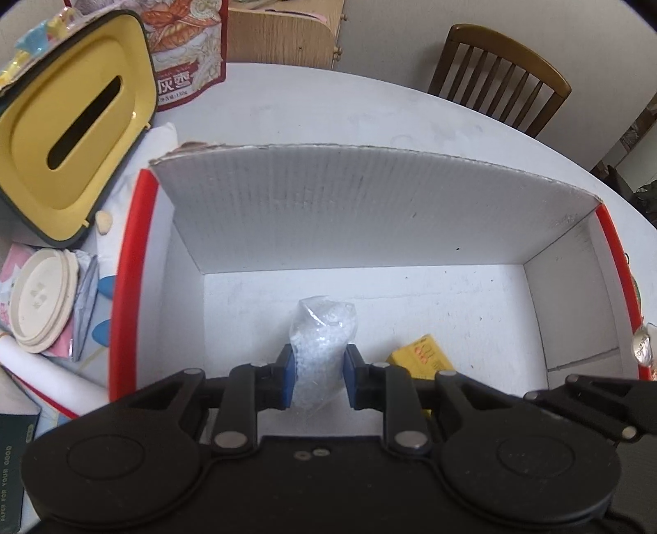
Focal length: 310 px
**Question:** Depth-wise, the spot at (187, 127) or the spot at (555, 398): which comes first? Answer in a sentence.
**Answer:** Of the two, the spot at (187, 127) and the spot at (555, 398), the one nearest the camera is the spot at (555, 398).

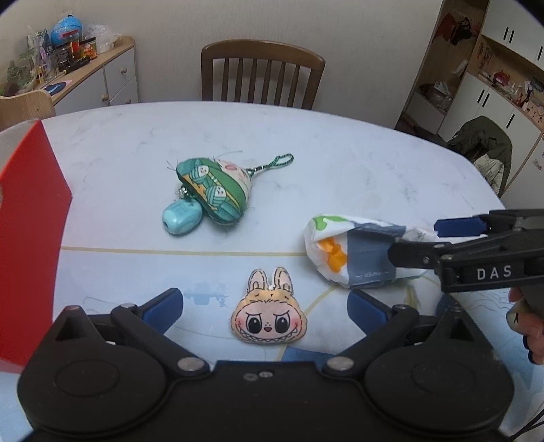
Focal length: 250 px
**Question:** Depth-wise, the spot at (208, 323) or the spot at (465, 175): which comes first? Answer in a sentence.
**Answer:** Of the two, the spot at (208, 323) and the spot at (465, 175), the one nearest the camera is the spot at (208, 323).

